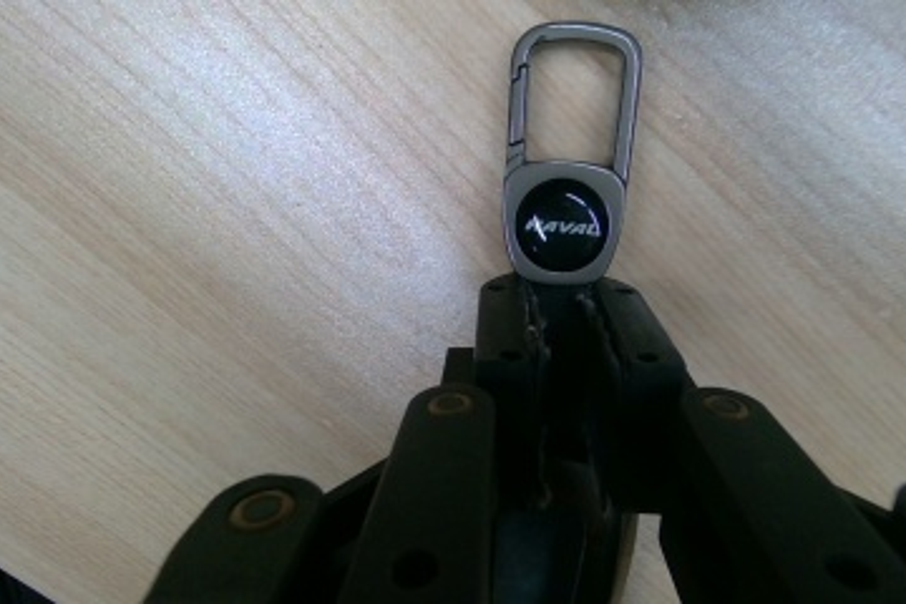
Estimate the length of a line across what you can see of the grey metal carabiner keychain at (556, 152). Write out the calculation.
Real size ≈ 2.1 cm
Opposite edges: (509, 149), (629, 157)
Apparent size = √((629 − 509)² + (157 − 149)²) = 120 px
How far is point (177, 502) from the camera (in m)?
0.127
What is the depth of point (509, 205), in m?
0.079
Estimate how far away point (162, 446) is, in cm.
12.3
